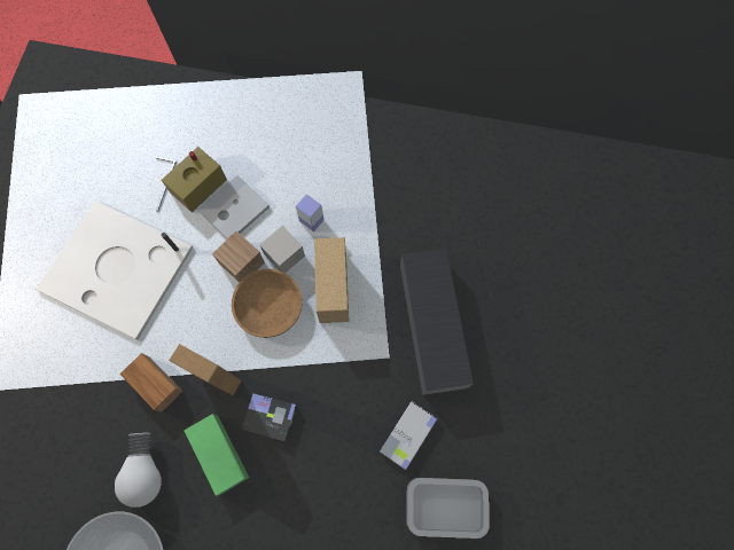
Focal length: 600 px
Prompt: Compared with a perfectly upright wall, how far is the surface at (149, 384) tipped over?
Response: 90 deg

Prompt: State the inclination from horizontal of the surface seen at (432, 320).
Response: 0 deg

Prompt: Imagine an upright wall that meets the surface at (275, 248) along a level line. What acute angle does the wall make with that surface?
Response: 90 deg

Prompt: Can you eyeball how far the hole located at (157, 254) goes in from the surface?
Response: 4 mm

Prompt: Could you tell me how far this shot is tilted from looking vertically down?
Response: 17 deg

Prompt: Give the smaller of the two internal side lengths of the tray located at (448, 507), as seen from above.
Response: 50 mm

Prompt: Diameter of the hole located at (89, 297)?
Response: 20 mm

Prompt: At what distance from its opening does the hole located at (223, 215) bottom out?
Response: 7 mm

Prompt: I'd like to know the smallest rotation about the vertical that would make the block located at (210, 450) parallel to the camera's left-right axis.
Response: 59 deg

